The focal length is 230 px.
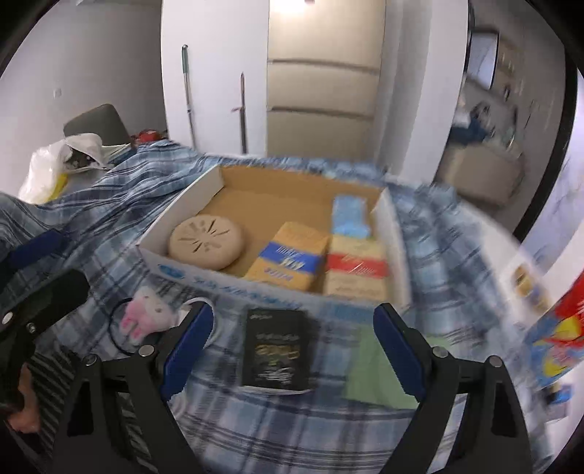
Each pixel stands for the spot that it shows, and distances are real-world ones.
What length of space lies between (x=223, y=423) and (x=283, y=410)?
4.5cm

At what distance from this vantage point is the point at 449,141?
3.296 ft

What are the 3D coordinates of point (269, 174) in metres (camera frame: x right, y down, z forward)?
(-0.029, -0.095, 0.297)

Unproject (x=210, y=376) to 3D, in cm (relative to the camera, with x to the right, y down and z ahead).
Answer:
(-6.1, 10.0, 13.9)

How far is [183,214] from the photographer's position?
0.240m

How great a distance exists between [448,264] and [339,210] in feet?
0.492

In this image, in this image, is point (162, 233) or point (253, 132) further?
point (253, 132)

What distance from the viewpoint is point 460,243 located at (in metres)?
0.209

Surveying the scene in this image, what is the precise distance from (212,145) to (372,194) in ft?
5.372

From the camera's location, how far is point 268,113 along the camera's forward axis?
0.948 m

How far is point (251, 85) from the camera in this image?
1.232 metres

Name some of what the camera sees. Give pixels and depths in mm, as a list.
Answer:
- cardboard box (392, 233): 216 mm
- green pouch (379, 371): 145 mm
- black packet (276, 352): 140 mm

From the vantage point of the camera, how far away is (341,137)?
0.998m

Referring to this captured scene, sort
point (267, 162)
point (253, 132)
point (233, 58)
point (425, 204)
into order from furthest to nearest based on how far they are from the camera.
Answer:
point (253, 132) → point (233, 58) → point (267, 162) → point (425, 204)

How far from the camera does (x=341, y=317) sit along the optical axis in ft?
0.560

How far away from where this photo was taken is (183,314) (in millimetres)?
162

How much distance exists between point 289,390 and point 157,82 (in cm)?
362.2

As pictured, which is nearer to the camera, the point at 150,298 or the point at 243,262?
the point at 150,298
